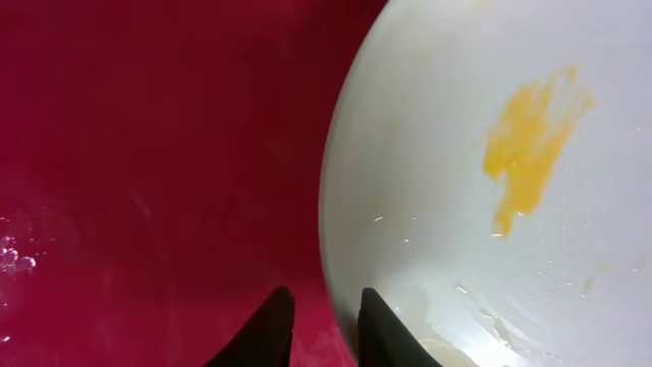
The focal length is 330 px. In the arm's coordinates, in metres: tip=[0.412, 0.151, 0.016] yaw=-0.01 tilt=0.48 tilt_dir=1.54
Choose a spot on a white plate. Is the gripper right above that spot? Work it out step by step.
White plate: at (531, 297)
Spot straight below the gripper: (321, 285)
Offset right in the picture ≈ 0.072 m
Offset up in the picture ≈ -0.003 m
Picture right, in the arm's axes = (cos(yaw), sin(yaw)) = (cos(-0.01), sin(-0.01)) = (1.000, -0.010)
Picture up, in the arm's axes = (-sin(yaw), cos(yaw)) = (0.010, 1.000)
Move = offset right × picture right + offset up × picture up = 0.072 × (1.000, -0.010) + (-0.003) × (0.010, 1.000) = (0.072, -0.004) m
Target = tip + move = (0.412, 0.151) + (0.072, -0.004) = (0.484, 0.147) m
Distance to move = √(0.072² + (-0.004)²) = 0.072 m
Lined up (within 0.02 m)? 0.072 ≥ 0.02, so no
